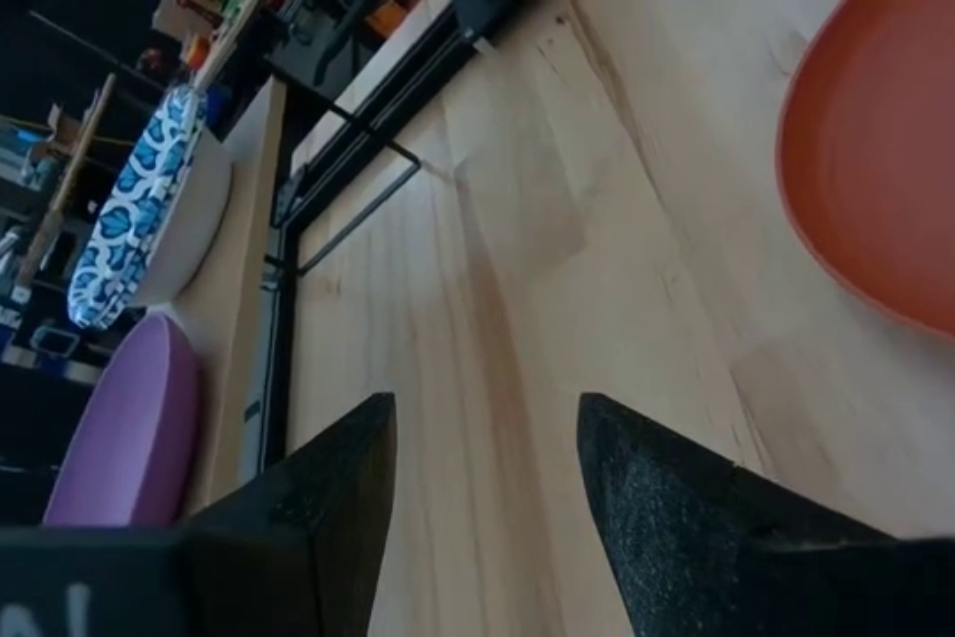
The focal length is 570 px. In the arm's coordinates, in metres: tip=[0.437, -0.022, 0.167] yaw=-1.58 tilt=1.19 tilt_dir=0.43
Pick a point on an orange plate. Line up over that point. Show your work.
Orange plate: pixel (892, 153)
Going straight down, the gripper lands at: (825, 575)
Error right in the picture ≈ 0.086 m
Error up in the picture ≈ 0.141 m
Picture right, in the arm's axes = (cos(yaw), sin(yaw)) = (cos(-1.58), sin(-1.58)) = (-0.009, -1.000)
Picture up, in the arm's axes = (-sin(yaw), cos(yaw)) = (1.000, -0.009)
Move = error right * picture right + error up * picture up = 0.086 * (-0.009, -1.000) + 0.141 * (1.000, -0.009) = (0.140, -0.087) m
New position = tip + move = (0.437, -0.022) + (0.140, -0.087) = (0.577, -0.109) m
Length of the move = sqrt(0.140^2 + (-0.087)^2) = 0.165 m
Lined up already (within 0.02 m)? 0.165 >= 0.02, so no
